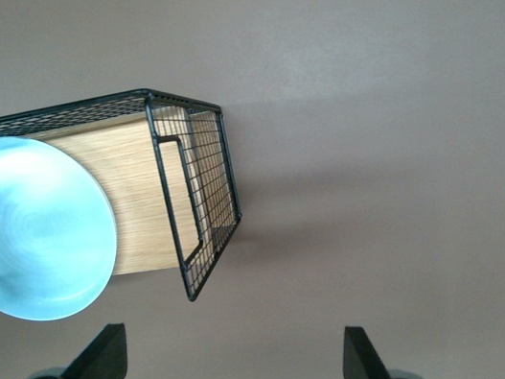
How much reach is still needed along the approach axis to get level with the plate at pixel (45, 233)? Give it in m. Around 0.213 m
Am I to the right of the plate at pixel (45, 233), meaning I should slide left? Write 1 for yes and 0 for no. 1
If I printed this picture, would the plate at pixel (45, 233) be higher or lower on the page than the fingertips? Higher
